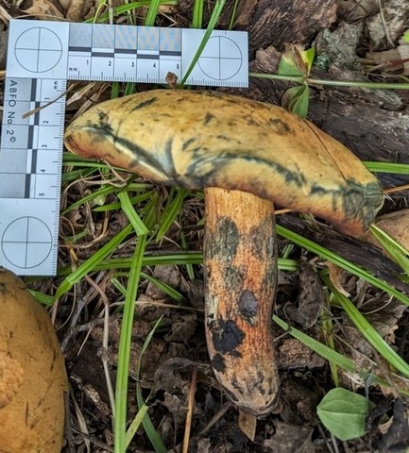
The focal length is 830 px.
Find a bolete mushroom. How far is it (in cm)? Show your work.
Pixel: (235, 203)
Edge pixels: (176, 90), (275, 401)
Size in pixels = sqrt((275 - 176)^2 + (401 - 90)^2) = 326 px
Real size: about 12.8 cm
Depth = focal length * real size / size in pixels = 830 * 12.8 / 326 = 32.6 cm
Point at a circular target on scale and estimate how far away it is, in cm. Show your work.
Pixel: (38, 49)
Edge pixels: (14, 51), (61, 48)
Size in pixels = sqrt((61 - 14)^2 + (51 - 48)^2) = 47 px
Real size: about 2.4 cm
Depth = focal length * real size / size in pixels = 830 * 2.4 / 47 = 42.4 cm
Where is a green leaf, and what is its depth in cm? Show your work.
Pixel: (344, 413)
Edge pixels: (326, 394), (363, 434)
Size in pixels = sqrt((363 - 326)^2 + (434 - 394)^2) = 54 px
Real size: about 2.5 cm
Depth = focal length * real size / size in pixels = 830 * 2.5 / 54 = 38.4 cm
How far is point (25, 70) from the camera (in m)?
0.416
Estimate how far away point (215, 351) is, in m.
0.350
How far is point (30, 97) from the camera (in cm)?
41.3
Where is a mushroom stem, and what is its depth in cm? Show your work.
Pixel: (242, 295)
Edge pixels: (234, 192), (251, 412)
Size in pixels = sqrt((251 - 234)^2 + (412 - 192)^2) = 221 px
Real size: about 9.2 cm
Depth = focal length * real size / size in pixels = 830 * 9.2 / 221 = 34.6 cm
